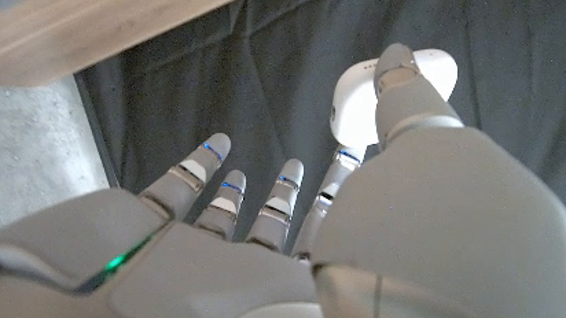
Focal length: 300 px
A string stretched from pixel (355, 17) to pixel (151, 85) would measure 42.5cm.
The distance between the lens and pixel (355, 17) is 57.9cm.
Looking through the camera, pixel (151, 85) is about 64.7cm away.
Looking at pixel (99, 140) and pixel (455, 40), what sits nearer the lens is pixel (455, 40).
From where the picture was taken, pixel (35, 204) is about 56.8cm away.
